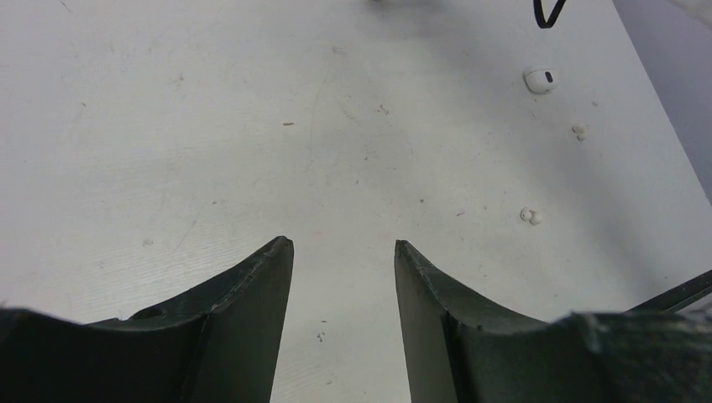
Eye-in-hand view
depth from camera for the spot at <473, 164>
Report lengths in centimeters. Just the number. 49.5
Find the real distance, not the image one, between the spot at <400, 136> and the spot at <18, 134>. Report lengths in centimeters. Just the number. 39.6
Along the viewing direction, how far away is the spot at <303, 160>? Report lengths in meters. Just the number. 0.417
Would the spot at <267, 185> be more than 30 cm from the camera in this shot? Yes
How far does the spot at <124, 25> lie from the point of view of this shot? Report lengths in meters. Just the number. 0.391
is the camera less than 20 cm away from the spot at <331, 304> No
